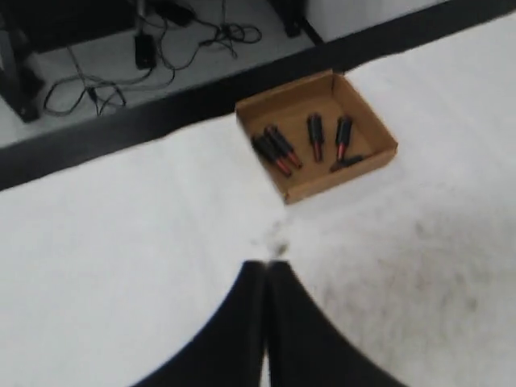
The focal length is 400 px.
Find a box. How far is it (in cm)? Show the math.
Position in the image: (339, 178)
Edges: (258, 156), (371, 109)
Size in pixels = √((371 − 258)² + (156 − 109)²) = 122 px
Real size ≈ 16.9 cm
Depth = focal length × real size / size in pixels = 400 × 16.9 / 122 = 55.4 cm
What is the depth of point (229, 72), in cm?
174.7
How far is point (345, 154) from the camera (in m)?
0.557
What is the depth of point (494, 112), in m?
0.592
